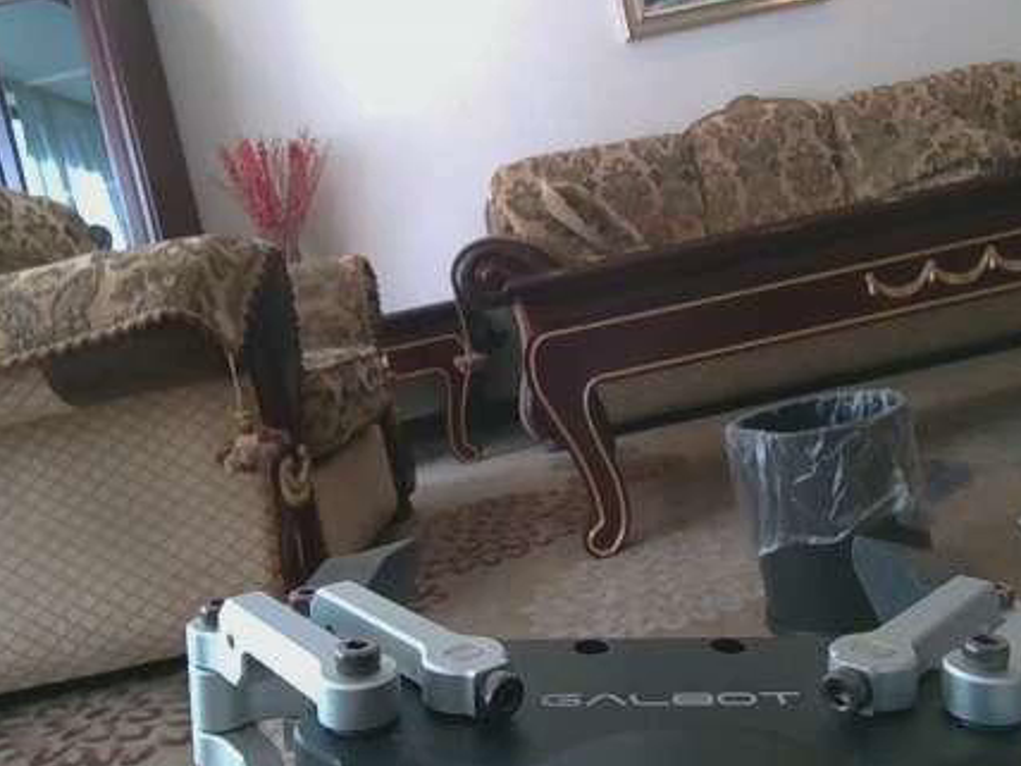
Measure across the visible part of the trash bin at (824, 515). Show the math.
Physical span ~ 19.5 cm
Opposite edges: (754, 531), (919, 494)
Span in pixels = sqrt((919 - 754)**2 + (531 - 494)**2) = 169 px
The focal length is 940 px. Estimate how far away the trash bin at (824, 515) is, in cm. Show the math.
Distance from the camera = focal length * physical span / span in pixels = 940 * 19.5 / 169 = 108.5 cm
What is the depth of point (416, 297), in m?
3.673
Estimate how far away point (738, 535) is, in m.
1.630
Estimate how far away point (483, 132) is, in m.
3.690
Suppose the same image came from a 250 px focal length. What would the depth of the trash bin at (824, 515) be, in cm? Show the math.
Distance from the camera = focal length * physical span / span in pixels = 250 * 19.5 / 169 = 28.8 cm
